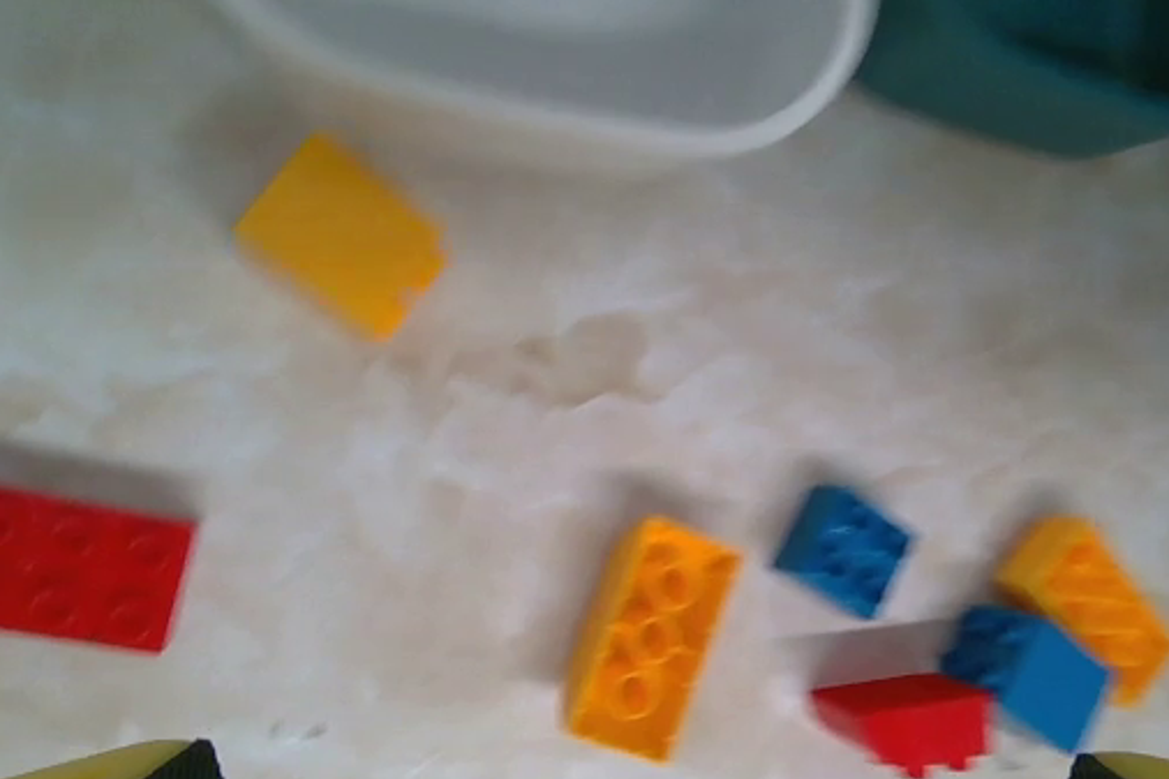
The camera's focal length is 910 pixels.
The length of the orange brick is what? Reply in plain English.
Tip to tip, the orange brick measures about 6.4 centimeters.

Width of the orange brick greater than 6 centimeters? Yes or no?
no

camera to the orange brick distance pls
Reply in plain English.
The distance from the camera to the orange brick comes out to 25.8 centimeters.

